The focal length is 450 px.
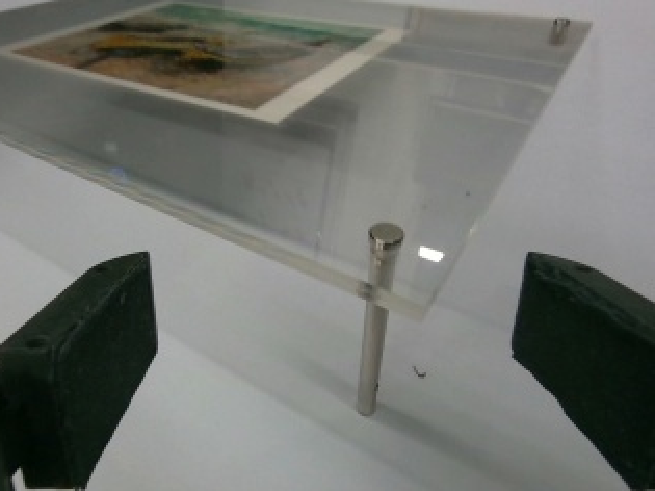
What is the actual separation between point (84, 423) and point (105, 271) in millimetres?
26

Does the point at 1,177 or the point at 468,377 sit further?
the point at 1,177

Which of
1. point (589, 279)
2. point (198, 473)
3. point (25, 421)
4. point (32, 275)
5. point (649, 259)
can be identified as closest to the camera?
point (25, 421)

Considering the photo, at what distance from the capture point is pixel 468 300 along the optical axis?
0.162m

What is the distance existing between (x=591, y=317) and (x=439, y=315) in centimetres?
8.4

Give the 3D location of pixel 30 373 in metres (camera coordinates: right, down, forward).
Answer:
(-0.040, 0.017, 0.057)

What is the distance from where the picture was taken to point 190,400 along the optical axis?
149mm

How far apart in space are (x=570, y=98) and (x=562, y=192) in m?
0.065

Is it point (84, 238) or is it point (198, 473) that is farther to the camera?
point (84, 238)

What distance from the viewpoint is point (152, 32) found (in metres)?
0.245

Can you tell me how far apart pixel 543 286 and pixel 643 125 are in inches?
6.52

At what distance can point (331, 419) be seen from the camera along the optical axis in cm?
14.1

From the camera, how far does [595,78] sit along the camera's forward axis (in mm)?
232

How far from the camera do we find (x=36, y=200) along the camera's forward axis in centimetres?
22.5

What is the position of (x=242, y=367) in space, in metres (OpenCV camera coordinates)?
(-0.030, 0.042, 0.155)

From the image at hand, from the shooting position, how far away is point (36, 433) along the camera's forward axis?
6.0 cm

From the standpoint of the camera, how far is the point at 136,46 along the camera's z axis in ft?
0.739

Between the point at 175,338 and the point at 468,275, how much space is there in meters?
0.110

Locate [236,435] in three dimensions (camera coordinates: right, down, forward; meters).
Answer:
(-0.029, 0.060, 0.141)

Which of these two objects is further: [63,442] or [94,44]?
[94,44]

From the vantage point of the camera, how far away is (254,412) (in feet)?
0.474

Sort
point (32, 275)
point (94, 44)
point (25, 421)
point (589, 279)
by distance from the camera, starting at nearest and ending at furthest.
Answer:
point (25, 421), point (589, 279), point (32, 275), point (94, 44)

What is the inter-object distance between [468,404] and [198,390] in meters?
0.087
